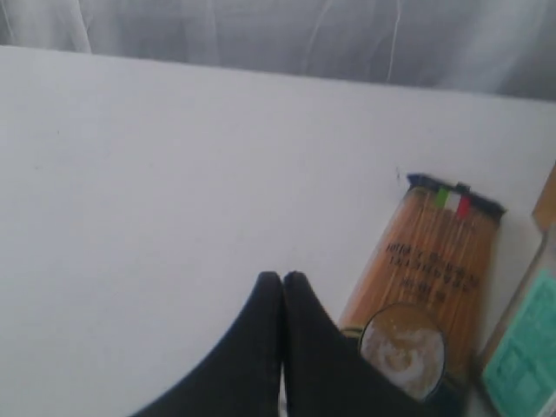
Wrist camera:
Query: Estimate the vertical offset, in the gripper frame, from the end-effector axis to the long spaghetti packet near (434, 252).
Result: 9.8 centimetres down
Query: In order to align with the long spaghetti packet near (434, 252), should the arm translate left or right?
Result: right
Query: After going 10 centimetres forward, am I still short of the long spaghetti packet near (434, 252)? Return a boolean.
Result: true
